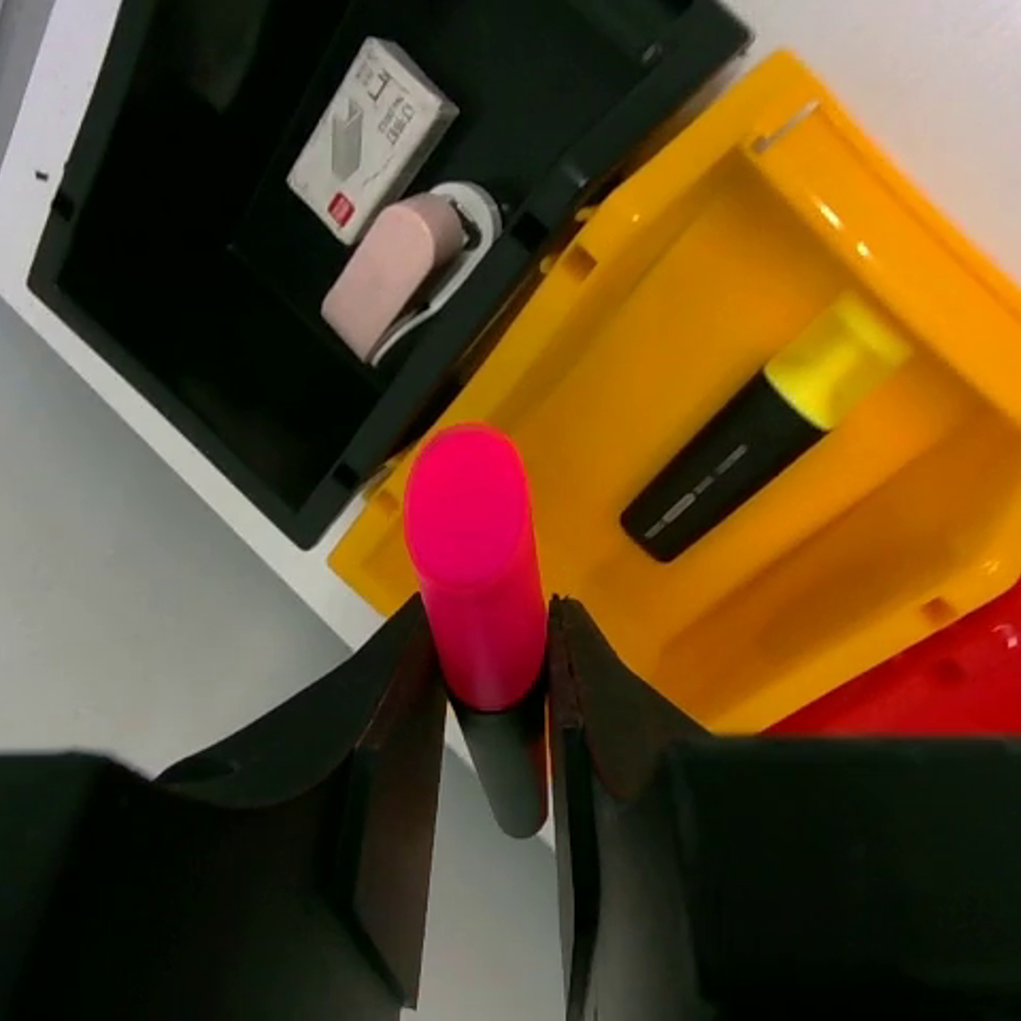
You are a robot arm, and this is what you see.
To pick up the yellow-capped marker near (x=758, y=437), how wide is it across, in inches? 1.0 in.
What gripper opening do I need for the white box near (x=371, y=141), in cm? 3.4 cm.
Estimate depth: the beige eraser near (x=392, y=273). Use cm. 24.4 cm.
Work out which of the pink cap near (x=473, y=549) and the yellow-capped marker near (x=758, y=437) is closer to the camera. The pink cap.
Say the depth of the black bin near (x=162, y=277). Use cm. 27.4 cm.
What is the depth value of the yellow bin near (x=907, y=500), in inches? 9.2 in.
